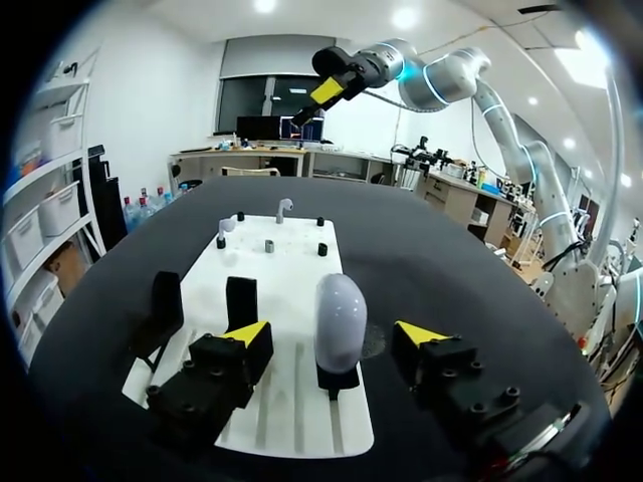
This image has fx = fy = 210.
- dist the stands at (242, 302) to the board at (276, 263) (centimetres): 9
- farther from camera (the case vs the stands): stands
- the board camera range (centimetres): 22
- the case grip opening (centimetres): 2
